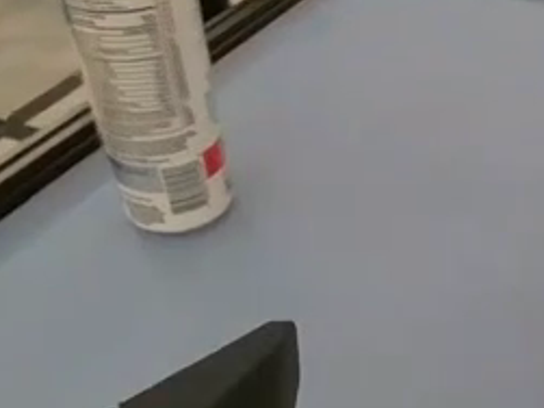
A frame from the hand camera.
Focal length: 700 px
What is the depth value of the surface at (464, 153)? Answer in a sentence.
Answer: I'd estimate 44.1 cm.
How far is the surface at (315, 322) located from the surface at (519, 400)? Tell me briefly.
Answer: Just about 10.3 cm.
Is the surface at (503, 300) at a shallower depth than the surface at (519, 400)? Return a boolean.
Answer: false
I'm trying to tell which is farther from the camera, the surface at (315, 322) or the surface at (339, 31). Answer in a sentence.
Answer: I think the surface at (339, 31).
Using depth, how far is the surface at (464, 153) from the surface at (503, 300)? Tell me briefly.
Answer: Roughly 13.5 cm.
